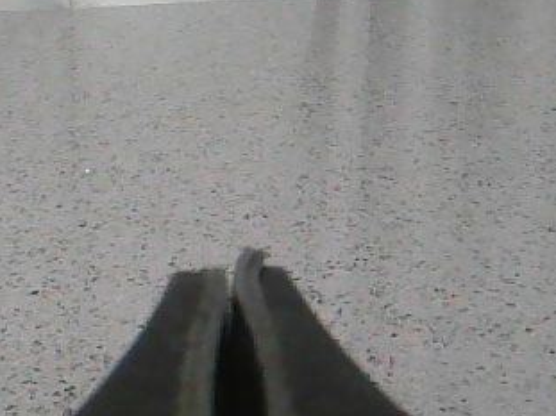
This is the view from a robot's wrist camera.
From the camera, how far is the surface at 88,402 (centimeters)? ~8.4 cm
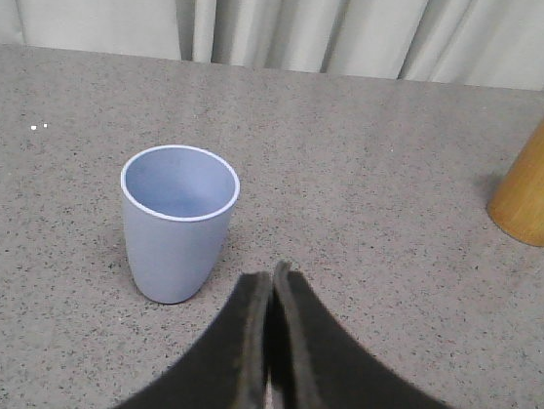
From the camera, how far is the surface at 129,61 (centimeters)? ~62.7 cm
